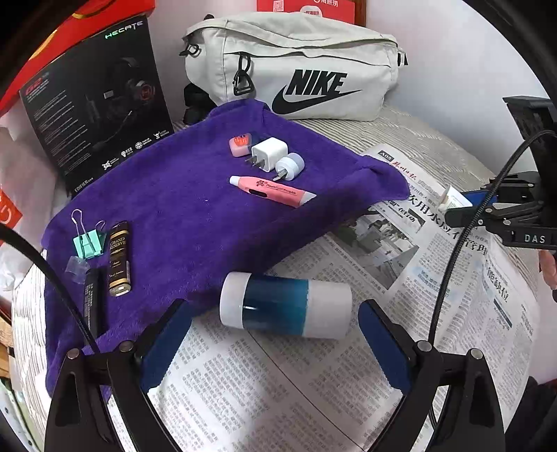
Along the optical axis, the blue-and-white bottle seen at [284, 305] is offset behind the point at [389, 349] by 3.9 cm.
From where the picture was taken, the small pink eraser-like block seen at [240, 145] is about 22.5 cm away.
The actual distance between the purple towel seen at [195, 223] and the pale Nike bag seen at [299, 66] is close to 25.4 cm.
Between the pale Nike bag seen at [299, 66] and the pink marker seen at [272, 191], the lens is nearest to the pink marker.
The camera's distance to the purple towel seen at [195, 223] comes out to 18.5 cm.
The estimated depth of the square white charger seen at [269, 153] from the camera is 20.1 cm.
